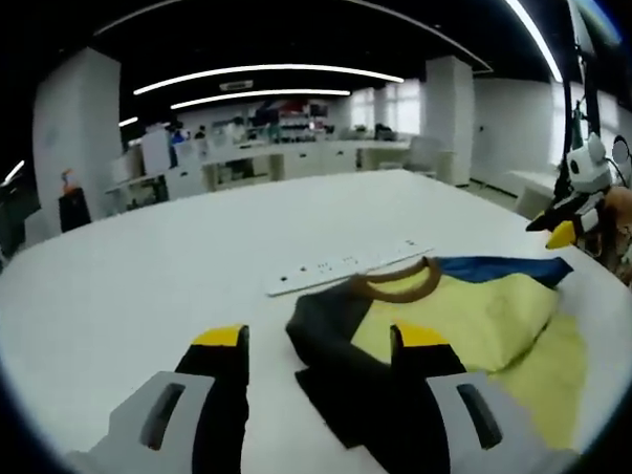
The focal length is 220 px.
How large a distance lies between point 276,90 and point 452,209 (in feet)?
21.234

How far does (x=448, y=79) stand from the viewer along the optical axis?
284.6cm

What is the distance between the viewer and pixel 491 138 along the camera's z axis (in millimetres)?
3249

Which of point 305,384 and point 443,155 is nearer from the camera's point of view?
point 305,384

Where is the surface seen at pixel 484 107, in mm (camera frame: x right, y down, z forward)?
(3607, -2745, 3100)

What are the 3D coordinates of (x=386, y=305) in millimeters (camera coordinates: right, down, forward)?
(81, 80, 242)

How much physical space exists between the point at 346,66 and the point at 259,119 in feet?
9.100

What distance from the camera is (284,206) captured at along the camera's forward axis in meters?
0.568

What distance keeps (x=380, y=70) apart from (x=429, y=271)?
6.009 meters

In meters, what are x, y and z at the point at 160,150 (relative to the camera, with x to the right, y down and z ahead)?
(-1.449, -0.795, 1.586)

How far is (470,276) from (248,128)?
6.269 metres

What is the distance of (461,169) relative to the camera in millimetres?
3561

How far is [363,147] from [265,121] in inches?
169.89

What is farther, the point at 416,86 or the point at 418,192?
the point at 416,86

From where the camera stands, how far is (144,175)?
1653 millimetres

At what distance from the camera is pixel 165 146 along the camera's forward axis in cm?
159.4

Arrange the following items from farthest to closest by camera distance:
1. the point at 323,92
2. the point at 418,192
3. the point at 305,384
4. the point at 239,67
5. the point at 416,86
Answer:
1. the point at 323,92
2. the point at 416,86
3. the point at 239,67
4. the point at 418,192
5. the point at 305,384

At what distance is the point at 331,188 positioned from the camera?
70.4cm

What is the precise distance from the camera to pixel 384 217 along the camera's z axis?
1.567 ft

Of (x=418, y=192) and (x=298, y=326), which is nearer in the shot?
(x=298, y=326)

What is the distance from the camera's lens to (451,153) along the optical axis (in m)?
3.298

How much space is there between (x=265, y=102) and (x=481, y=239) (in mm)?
6728

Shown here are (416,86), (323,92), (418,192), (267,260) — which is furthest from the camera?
(323,92)
